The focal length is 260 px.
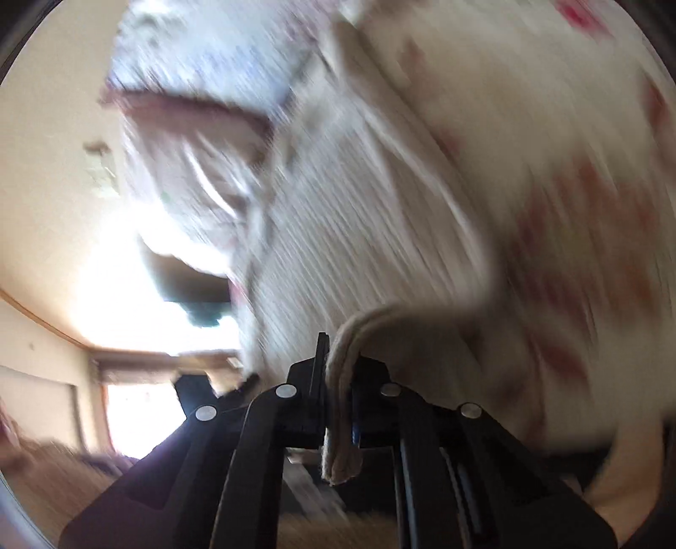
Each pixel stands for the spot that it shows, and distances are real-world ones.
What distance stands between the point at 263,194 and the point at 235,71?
0.202 meters

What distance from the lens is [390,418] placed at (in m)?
0.070

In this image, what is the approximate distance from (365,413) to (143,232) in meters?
0.659

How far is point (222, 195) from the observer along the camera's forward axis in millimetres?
436

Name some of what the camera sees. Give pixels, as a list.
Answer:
- bright window [140,406]

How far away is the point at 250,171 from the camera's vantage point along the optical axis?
402 millimetres

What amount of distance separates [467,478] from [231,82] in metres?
0.451

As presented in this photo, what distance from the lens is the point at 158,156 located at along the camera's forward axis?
0.347 metres

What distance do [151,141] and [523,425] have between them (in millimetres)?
581

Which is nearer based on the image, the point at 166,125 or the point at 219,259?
the point at 166,125

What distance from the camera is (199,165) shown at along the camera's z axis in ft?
1.228

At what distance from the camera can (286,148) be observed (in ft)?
1.002

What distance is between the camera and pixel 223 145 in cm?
36.2

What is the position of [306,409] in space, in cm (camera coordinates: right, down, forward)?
(-1.1, 4.2, 7.5)

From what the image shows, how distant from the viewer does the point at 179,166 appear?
14.57 inches

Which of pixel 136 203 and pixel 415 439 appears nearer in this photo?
pixel 415 439

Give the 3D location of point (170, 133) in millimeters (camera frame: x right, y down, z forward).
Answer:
(-291, -249, 325)

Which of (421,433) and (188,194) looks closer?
(421,433)
